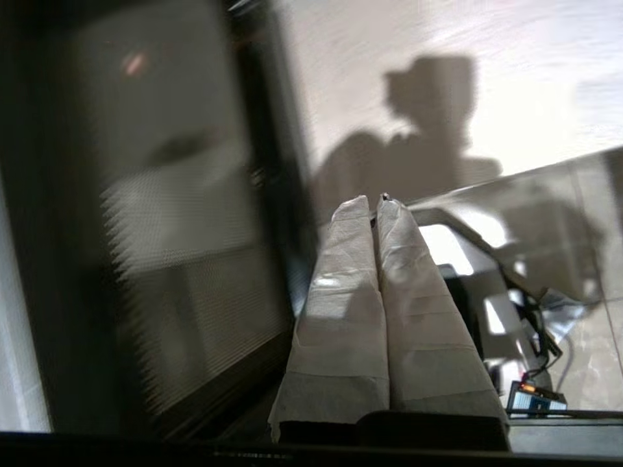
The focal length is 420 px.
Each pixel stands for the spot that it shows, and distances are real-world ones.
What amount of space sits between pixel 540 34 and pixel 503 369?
0.778m

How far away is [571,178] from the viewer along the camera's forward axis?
102.1 centimetres

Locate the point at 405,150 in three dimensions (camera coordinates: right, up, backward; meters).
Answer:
(0.077, 0.068, -0.340)

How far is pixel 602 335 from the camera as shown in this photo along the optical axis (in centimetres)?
102.5

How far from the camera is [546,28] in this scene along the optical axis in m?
0.297

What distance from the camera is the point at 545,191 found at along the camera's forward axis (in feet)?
3.428

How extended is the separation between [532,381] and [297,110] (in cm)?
79.2

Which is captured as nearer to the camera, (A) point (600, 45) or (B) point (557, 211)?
(A) point (600, 45)

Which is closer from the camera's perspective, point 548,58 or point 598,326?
point 548,58

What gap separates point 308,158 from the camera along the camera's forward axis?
37.3 cm

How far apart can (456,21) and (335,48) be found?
0.323ft

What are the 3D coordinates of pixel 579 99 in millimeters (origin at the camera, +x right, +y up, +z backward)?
(192, 96, -293)

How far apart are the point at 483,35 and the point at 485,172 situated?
0.103m

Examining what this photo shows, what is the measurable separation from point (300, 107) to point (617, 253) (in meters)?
1.000

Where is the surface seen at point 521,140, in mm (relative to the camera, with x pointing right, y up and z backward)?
(157, 70, -309)

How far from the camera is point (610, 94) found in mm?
286

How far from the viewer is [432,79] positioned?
0.328m

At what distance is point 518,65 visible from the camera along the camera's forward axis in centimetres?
30.6

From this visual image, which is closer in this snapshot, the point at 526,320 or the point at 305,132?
the point at 305,132

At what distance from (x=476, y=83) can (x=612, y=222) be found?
0.918m

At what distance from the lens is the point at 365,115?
350mm
